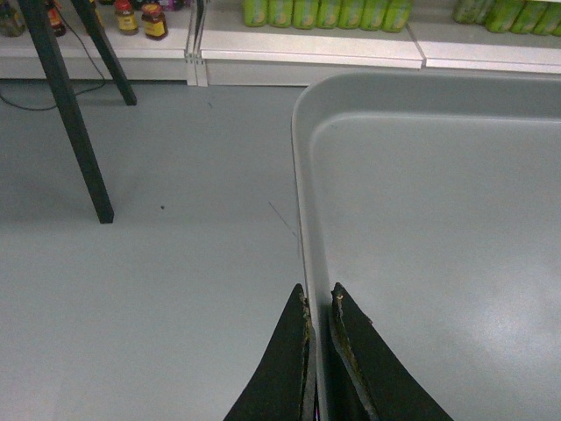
Is the spot at (272, 39) out past 700 mm from the camera? Yes or no? Yes
Tell me the distance from the viewpoint to the spot at (410, 203). I need it in mm. Around 127 mm
Which one is farther, camera-wise: the spot at (413, 392) or the spot at (483, 130)? The spot at (483, 130)
What depth does the camera see the spot at (199, 27) at (mm)? Around 1446 mm
What is the depth value of the spot at (345, 349) (mm)? Around 75 mm
